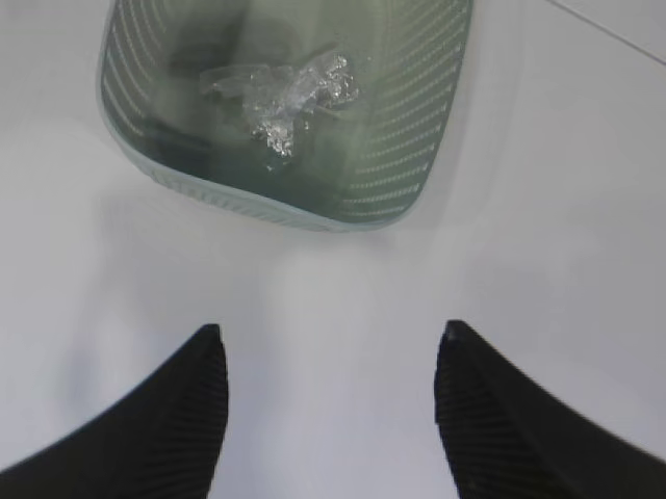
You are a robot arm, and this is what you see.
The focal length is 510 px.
Can you see whether the surface at column 585, row 62 or the surface at column 137, row 79 is farther from the camera? -> surface at column 585, row 62
Distance between the surface at column 631, row 424 and the surface at column 426, row 128 please
(in m) Leave out the unit. -> 0.274
Please tell me the depth of the surface at column 594, row 358 as seen from the camera. (in m) Leave out the unit. -> 0.369
